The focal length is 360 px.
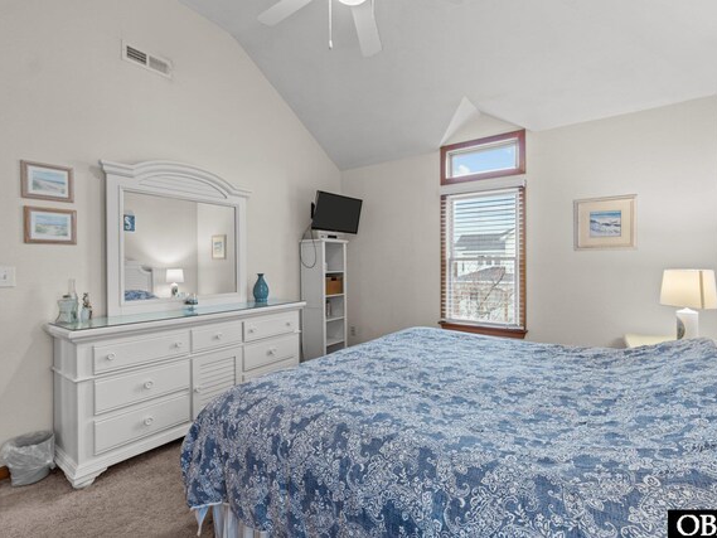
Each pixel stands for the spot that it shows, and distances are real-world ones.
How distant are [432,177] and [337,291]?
1.78 m

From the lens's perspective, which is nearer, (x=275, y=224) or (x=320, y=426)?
(x=320, y=426)

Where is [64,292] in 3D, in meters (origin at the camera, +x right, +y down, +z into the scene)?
(-2.00, 0.16, 2.47)

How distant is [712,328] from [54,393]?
486cm

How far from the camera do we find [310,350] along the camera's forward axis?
14.0 feet

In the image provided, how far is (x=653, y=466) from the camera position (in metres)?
0.90

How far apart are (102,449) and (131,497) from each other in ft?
1.25

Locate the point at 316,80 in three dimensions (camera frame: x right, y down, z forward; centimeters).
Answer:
(-44, -198, 379)

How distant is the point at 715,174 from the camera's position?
2.80 meters

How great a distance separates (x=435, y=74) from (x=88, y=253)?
10.7ft

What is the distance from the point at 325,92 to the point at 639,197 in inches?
124

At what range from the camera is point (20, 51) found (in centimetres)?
230

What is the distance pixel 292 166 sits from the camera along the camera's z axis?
4.26 meters

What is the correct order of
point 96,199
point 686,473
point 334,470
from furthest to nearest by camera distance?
point 96,199
point 334,470
point 686,473

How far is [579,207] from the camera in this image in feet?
10.9

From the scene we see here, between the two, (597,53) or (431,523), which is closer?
(431,523)

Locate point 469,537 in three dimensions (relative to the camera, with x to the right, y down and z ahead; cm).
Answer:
(27, 66, 89)

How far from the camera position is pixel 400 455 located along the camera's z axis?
1071 mm

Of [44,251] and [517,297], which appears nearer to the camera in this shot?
[44,251]

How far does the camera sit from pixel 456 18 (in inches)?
113

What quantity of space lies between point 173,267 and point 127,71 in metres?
1.56

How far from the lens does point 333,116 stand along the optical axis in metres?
4.16

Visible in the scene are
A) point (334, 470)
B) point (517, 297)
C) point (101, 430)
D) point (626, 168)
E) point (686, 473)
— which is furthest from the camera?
point (517, 297)
